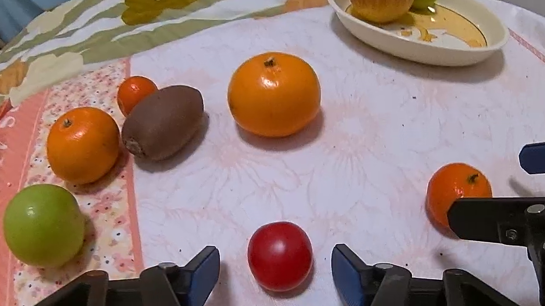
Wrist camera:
**Sharing only one half of the picture, right or left, which half would mostly show the cloth at 391,146?
1: right
2: left**
1

**After a left-right mirror of this image, would the part of the cloth at 391,146 sit in the right or left half?
1: left
2: right**
1

